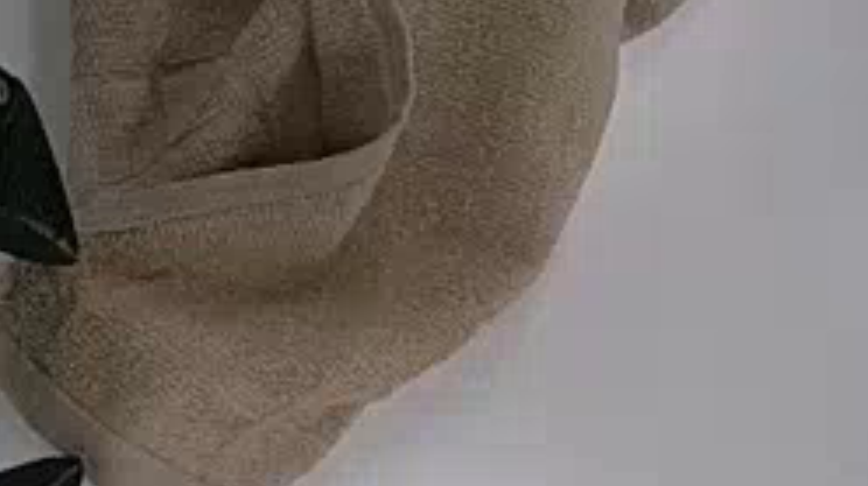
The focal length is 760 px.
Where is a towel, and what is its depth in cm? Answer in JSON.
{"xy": [344, 92], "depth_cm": 20.2}
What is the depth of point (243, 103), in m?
0.20
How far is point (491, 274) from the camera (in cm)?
23.1
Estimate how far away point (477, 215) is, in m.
0.23
